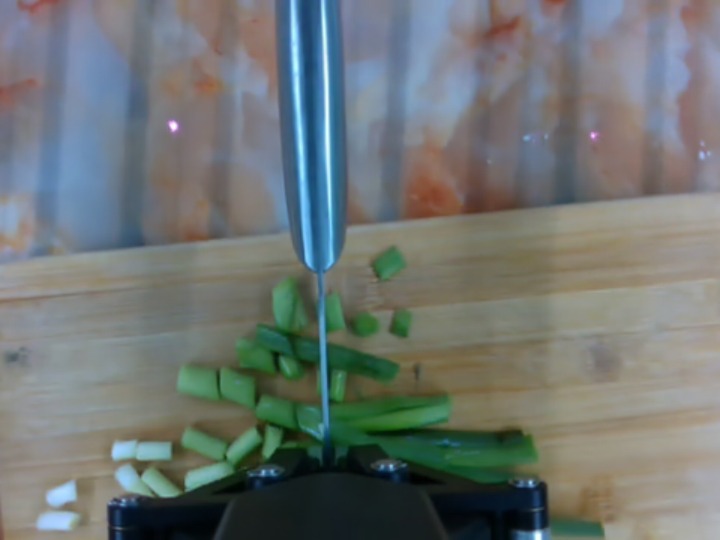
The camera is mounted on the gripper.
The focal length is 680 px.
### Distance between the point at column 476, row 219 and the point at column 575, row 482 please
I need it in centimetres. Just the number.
12.2

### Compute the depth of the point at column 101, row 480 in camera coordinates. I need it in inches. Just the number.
11.5

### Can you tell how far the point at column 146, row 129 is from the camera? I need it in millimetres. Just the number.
317

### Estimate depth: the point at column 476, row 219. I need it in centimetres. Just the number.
30.3

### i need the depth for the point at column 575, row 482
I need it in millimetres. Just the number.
297

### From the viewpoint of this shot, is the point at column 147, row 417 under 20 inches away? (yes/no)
Yes

